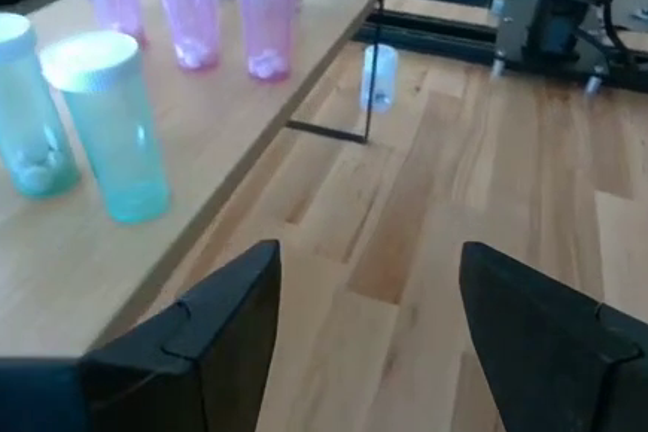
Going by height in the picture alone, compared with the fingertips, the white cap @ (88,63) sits higher.
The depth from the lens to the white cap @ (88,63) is 136 mm.
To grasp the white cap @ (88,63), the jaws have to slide left.
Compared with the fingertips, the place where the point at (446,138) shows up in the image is higher.
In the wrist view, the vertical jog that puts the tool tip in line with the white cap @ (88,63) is 40 mm up.
